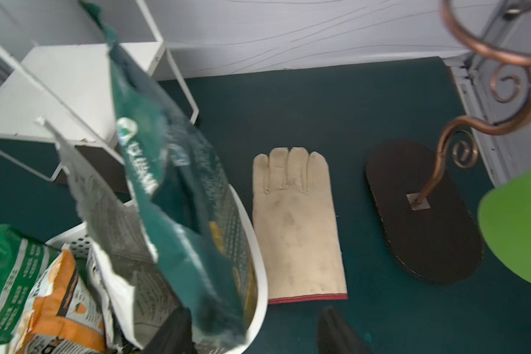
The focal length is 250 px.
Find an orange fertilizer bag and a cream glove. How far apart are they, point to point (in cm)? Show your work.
Orange fertilizer bag: at (58, 342), depth ≈ 28.2 cm
Cream glove: at (294, 209), depth ≈ 41.8 cm
Difference in the image plane ≈ 32.2 cm
Depth difference = 41.8 − 28.2 = 13.6 cm
Distance = √(difference in the image plane² + depth difference²) = √(32.2² + 13.6²) = 35.0 cm
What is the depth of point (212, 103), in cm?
59.3
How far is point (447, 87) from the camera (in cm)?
50.5
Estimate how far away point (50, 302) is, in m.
0.281
